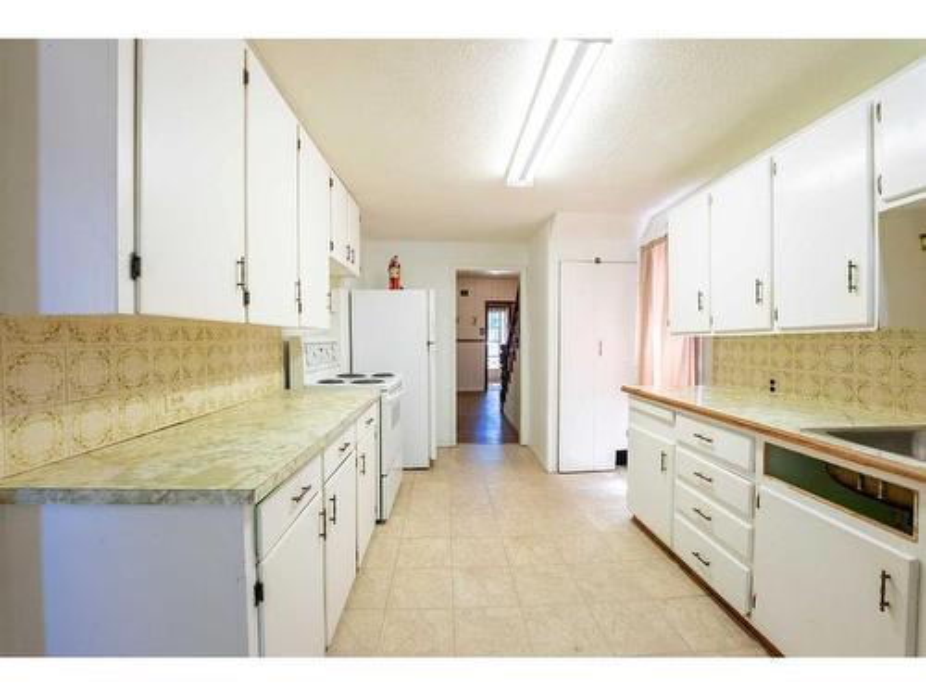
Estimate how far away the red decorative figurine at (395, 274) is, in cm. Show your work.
Edge pixels: (394, 255), (395, 289)
True span ≈ 33.5 cm
Span in the image = √((395 − 394)² + (289 − 255)²) = 34 px
Focal length ≈ 410 px
Depth = focal length × true span ÷ span in the image = 410 × 33.5 ÷ 34 = 404.0 cm
